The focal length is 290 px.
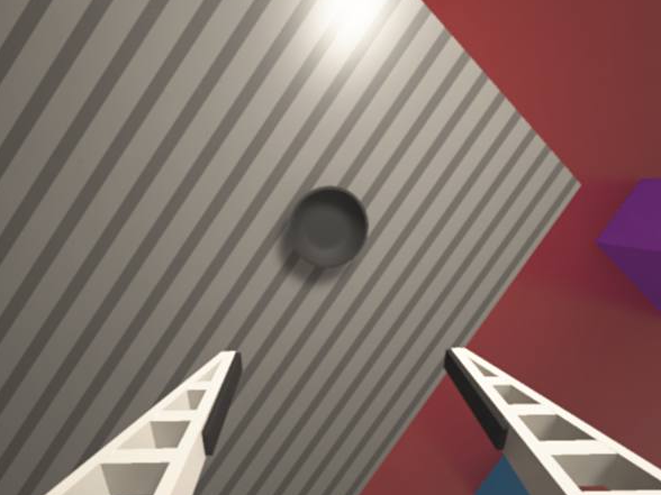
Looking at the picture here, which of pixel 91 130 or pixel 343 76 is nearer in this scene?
pixel 91 130

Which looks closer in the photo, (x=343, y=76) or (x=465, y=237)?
(x=343, y=76)

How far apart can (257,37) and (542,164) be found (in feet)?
1.19

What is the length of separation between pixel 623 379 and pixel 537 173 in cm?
229.0

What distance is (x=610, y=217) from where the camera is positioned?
1556mm

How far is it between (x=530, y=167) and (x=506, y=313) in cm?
134.7

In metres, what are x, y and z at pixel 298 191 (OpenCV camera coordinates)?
(-0.035, -0.059, 0.304)

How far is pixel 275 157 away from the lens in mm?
293

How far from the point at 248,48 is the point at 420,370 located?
16.42 inches

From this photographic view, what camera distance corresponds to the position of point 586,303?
1.62 meters

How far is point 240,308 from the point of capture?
30.8cm

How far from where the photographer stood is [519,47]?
1.25 metres

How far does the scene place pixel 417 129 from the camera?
32.8 centimetres

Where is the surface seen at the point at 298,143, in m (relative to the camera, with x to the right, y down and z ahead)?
(-0.034, -0.106, 0.296)

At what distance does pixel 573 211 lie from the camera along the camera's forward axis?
1483 millimetres

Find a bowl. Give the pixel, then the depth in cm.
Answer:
(328, 227), 31.6 cm

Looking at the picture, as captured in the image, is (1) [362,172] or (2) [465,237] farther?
(2) [465,237]

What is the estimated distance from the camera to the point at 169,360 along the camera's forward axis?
0.976ft
